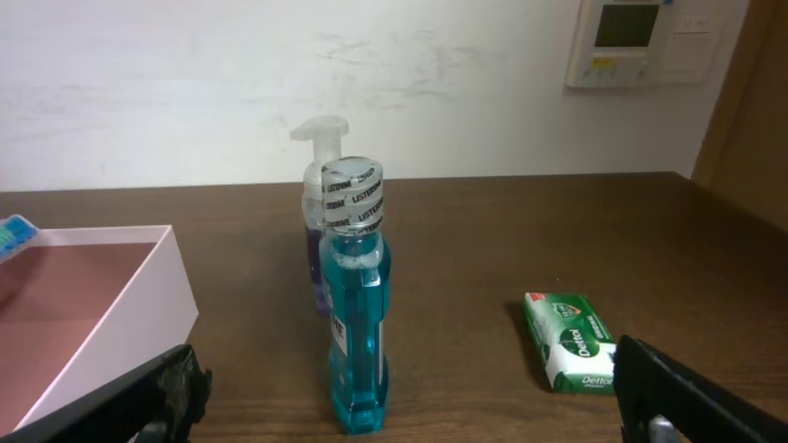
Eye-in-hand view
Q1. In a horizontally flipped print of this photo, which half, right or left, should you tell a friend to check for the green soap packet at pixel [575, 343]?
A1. Left.

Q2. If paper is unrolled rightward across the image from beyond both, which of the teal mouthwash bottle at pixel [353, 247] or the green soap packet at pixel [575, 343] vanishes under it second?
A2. The green soap packet.

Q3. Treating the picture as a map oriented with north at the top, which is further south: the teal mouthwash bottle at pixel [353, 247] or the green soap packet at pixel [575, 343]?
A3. The green soap packet.

